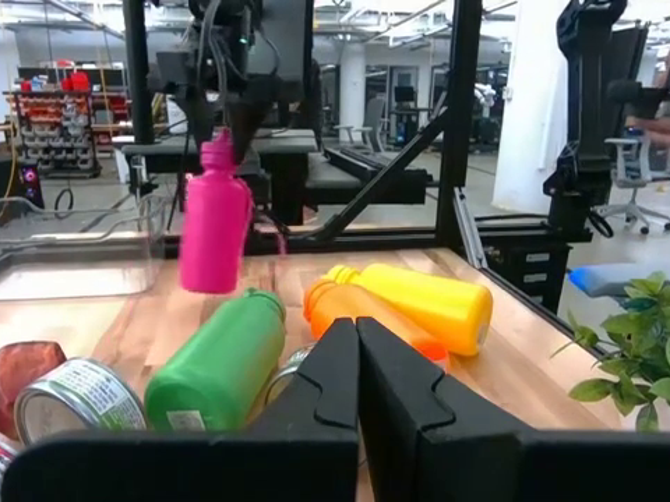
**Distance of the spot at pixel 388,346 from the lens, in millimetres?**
~88 mm.

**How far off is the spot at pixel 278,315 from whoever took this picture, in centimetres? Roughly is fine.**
~42 cm.

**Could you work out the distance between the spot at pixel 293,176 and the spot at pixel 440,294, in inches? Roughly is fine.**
~27 in.

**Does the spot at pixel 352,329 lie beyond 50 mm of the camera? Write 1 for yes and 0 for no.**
1

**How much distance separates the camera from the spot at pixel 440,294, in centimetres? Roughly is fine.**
~46 cm.

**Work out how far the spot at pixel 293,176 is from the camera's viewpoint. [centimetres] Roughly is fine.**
~108 cm.

